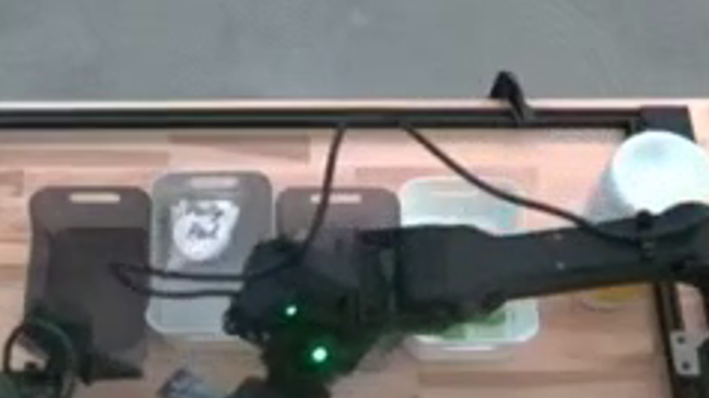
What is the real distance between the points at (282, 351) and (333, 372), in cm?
4.5
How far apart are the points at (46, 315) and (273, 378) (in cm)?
20.4
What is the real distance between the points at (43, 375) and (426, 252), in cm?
35.4
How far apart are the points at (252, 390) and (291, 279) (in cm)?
10.6
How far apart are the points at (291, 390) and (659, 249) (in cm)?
30.6
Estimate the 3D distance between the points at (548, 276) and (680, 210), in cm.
10.1
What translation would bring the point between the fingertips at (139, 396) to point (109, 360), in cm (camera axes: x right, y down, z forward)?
-2.3, -3.7, -2.9
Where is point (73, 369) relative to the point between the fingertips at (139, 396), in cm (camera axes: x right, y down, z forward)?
-4.9, -3.3, -6.2
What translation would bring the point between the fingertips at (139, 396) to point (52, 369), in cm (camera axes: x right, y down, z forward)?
-6.7, -3.3, -6.3
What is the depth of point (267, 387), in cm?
76.3
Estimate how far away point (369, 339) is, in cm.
76.2
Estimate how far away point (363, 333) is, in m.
0.756
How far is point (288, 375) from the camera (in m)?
0.791
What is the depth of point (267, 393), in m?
0.757
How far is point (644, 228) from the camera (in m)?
0.671
